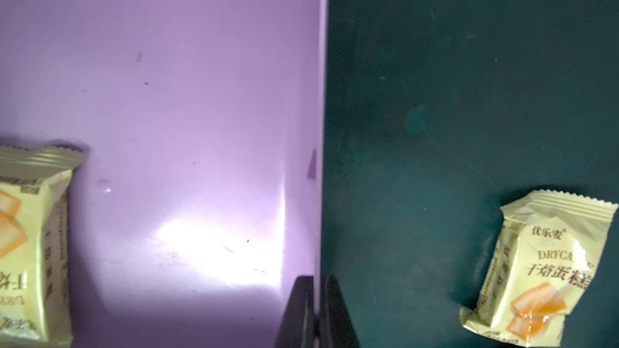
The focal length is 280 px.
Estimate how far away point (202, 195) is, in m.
0.13
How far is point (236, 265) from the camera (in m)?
0.14
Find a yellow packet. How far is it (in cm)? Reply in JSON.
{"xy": [540, 272], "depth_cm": 14.5}
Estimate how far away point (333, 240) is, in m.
0.16
